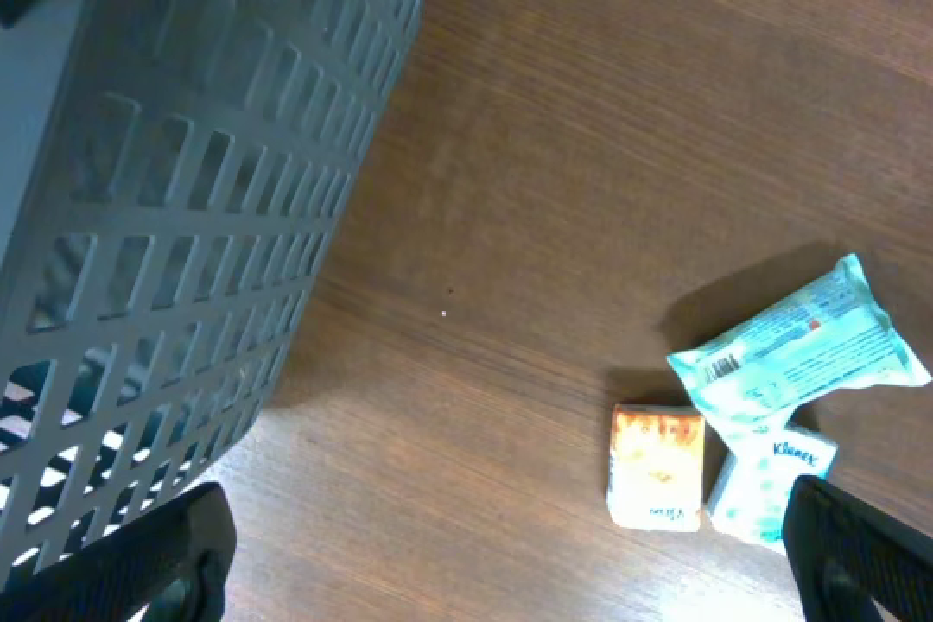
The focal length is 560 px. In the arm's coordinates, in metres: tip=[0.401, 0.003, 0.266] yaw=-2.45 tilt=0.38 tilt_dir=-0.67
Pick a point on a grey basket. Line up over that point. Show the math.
Grey basket: at (168, 121)
Where the gripper would land: (549, 329)
Error right in the image ≈ -0.108 m
Error up in the image ≈ 0.083 m
Image right, in the arm's axes = (cos(yaw), sin(yaw)) = (cos(-2.45), sin(-2.45)) = (-0.770, -0.638)
Image up, in the arm's axes = (-sin(yaw), cos(yaw)) = (0.638, -0.770)
Move = error right × image right + error up × image up = -0.108 × (-0.770, -0.638) + 0.083 × (0.638, -0.770) = (0.136, 0.005) m
Target = tip + move = (0.401, 0.003) + (0.136, 0.005) = (0.537, 0.008) m
Length of the move = √(0.136² + 0.005²) = 0.136 m
Lined up to begin with (within 0.02 m)? 0.136 ≥ 0.02, so no
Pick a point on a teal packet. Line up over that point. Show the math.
Teal packet: at (819, 344)
Where the gripper would land: (549, 329)
Error right in the image ≈ 0.156 m
Error up in the image ≈ -0.002 m
Image right, in the arm's axes = (cos(yaw), sin(yaw)) = (cos(-2.45), sin(-2.45)) = (-0.770, -0.638)
Image up, in the arm's axes = (-sin(yaw), cos(yaw)) = (0.638, -0.770)
Move = error right × image right + error up × image up = 0.156 × (-0.770, -0.638) + (-0.002) × (0.638, -0.770) = (-0.121, -0.098) m
Target = tip + move = (0.401, 0.003) + (-0.121, -0.098) = (0.280, -0.095) m
Length of the move = √((-0.121)² + (-0.098)²) = 0.156 m
Lined up to begin with (within 0.02 m)? 0.156 ≥ 0.02, so no
